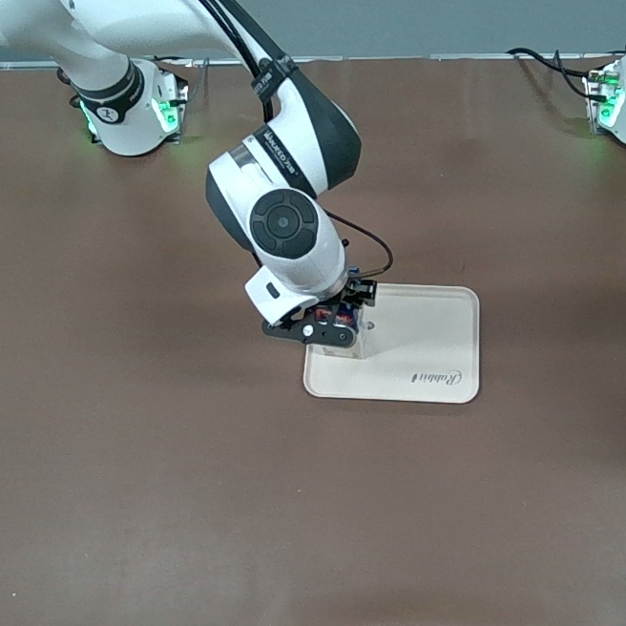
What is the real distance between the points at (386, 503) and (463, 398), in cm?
22.0
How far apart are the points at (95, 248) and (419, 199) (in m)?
0.635
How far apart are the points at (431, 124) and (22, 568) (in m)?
1.089
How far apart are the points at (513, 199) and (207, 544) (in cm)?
83.9
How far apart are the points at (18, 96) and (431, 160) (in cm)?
89.8
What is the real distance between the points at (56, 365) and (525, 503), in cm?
85.6
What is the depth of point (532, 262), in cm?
118.3
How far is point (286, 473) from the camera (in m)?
1.055
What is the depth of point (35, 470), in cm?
106.4
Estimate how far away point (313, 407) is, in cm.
109.4
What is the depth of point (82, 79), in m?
1.096
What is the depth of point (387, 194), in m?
1.233
